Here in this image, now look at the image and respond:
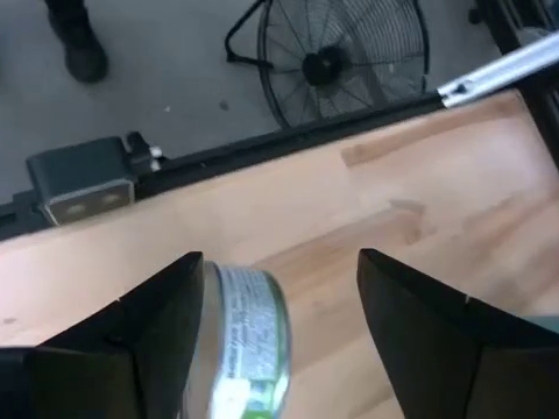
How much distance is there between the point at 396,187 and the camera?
31.7 centimetres

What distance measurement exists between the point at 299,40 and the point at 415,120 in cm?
78.1

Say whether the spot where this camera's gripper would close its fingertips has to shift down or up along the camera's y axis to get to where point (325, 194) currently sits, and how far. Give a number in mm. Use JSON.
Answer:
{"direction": "up", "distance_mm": 30}

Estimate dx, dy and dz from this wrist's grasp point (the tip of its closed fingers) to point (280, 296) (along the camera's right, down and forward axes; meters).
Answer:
(-0.003, 0.022, 0.067)

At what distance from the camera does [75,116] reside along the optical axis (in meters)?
1.030

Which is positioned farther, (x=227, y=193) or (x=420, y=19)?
(x=420, y=19)

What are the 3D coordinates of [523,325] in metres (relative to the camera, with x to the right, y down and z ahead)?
(0.041, 0.020, 0.066)

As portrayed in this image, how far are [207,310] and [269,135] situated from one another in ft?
0.521

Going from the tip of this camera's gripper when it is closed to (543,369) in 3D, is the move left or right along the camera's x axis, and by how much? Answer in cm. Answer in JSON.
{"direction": "right", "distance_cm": 3.0}

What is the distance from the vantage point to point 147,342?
0.061 metres

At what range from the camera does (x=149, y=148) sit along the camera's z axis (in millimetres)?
209

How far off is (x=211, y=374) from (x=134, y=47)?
3.989 feet

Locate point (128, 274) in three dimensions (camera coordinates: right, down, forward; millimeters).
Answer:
(-91, 39, 223)

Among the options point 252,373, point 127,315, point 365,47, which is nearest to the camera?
point 127,315

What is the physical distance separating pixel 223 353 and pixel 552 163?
0.403 metres

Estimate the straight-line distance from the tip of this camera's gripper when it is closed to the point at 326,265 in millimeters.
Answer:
171

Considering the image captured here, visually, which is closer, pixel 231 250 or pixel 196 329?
pixel 196 329

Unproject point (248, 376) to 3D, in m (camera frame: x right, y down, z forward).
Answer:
(-0.013, 0.068, 0.153)

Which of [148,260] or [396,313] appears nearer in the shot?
[396,313]

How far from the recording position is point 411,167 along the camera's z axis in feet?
1.077

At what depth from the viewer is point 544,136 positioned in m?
0.401

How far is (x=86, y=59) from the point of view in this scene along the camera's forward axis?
101.8 cm

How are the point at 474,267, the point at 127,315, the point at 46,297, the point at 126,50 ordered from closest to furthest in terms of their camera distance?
the point at 127,315, the point at 46,297, the point at 474,267, the point at 126,50

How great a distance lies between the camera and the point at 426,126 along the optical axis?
13.65 inches

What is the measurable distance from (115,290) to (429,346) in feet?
0.633

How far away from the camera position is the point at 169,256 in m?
0.235

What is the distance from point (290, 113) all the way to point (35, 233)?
3.395ft
